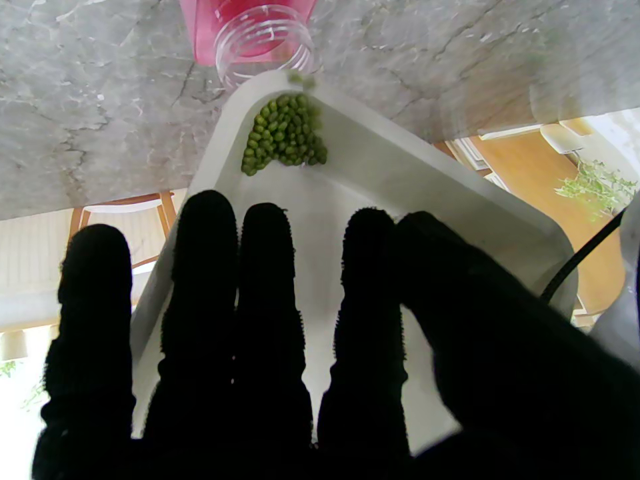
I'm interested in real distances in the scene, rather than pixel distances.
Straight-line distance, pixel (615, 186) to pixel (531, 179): 14.9 cm.
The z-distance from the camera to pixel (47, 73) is 28.3 cm.
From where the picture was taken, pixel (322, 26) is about 33.9 cm away.
